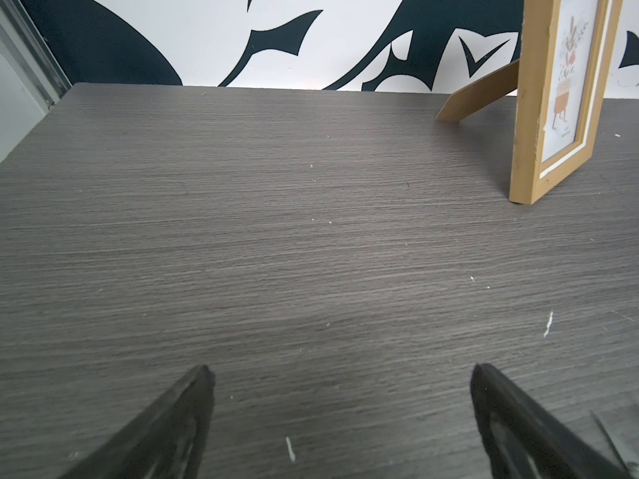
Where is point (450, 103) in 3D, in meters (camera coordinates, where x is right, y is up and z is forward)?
(0.161, 0.157, 0.313)

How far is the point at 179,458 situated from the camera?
8.5 centimetres

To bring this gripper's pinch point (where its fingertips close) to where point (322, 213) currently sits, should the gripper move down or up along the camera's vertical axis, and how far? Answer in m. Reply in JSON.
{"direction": "up", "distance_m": 0.068}

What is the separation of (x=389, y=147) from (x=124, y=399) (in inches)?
11.28

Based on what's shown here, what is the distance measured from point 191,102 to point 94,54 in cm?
14.4

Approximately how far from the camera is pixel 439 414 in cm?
14.1

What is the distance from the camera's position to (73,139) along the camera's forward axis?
0.898ft

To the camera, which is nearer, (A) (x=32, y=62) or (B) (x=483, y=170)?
(B) (x=483, y=170)

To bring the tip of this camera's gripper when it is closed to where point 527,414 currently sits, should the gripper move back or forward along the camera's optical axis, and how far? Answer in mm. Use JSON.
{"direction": "back", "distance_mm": 28}

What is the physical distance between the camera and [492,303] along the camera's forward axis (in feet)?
0.59

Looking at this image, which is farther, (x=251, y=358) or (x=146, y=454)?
(x=251, y=358)

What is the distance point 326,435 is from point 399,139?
276 millimetres

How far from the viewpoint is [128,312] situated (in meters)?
0.17

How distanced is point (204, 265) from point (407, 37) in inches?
15.70

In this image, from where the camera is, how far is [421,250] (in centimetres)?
20.5

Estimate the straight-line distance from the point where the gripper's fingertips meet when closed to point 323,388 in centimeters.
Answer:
5.7

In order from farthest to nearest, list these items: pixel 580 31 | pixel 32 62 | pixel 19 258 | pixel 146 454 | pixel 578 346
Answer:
1. pixel 32 62
2. pixel 580 31
3. pixel 19 258
4. pixel 578 346
5. pixel 146 454

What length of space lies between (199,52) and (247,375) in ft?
1.28

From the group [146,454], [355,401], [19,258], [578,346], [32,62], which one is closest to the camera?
[146,454]

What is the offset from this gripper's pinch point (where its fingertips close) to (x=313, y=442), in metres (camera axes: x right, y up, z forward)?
(-0.009, -0.044, 0.037)

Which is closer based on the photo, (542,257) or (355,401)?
(355,401)

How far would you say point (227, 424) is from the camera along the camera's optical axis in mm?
136

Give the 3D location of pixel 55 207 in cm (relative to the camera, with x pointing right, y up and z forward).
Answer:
(-19.9, 2.3, 21.7)

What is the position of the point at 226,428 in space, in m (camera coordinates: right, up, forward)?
(-0.044, -0.085, 0.135)

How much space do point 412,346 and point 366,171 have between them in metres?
0.16

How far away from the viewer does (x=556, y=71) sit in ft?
0.69

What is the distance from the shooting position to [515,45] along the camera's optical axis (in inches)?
15.23
